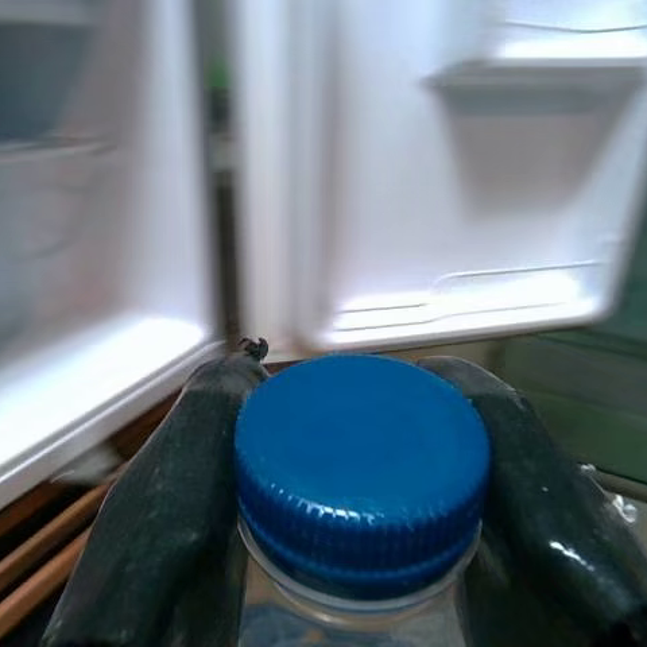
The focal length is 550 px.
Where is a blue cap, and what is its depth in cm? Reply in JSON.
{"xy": [363, 452], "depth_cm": 6.3}
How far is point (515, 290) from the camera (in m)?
0.547
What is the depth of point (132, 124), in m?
0.497
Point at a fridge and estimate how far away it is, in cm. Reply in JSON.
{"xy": [441, 161], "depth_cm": 49.0}
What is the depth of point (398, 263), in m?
0.526
